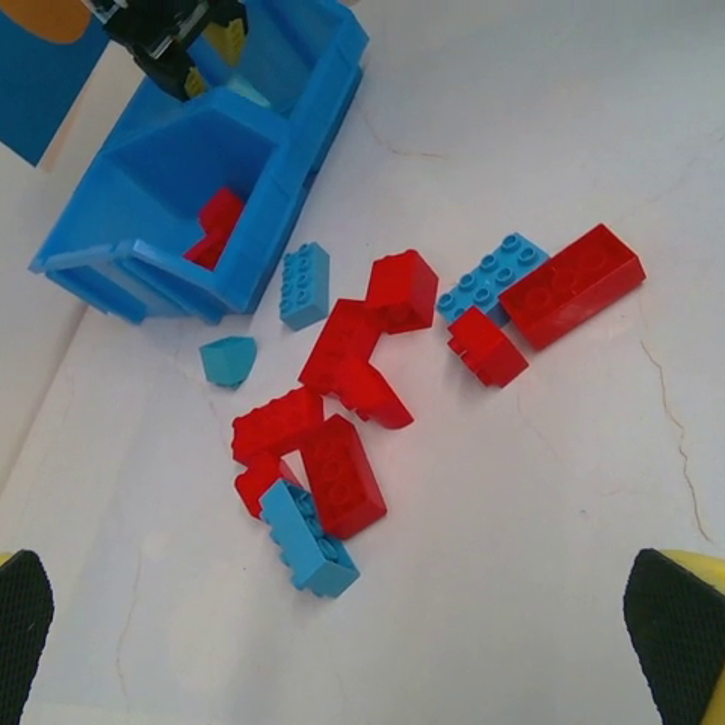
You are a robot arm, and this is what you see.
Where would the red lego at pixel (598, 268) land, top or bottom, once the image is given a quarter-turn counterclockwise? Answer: Top
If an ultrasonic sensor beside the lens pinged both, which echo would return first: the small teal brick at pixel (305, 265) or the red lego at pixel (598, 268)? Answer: The red lego
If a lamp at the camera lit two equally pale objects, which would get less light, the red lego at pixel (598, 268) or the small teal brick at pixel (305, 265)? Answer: The small teal brick
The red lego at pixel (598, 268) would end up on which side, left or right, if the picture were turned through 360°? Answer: Right
